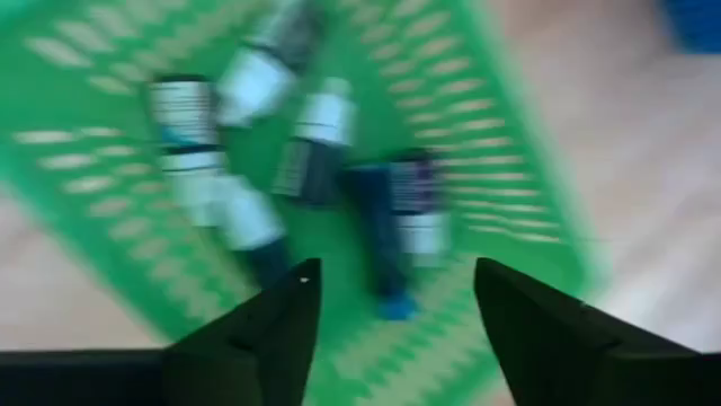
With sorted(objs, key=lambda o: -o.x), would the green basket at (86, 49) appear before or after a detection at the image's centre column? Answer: after
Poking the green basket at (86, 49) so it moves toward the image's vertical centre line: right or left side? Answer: left
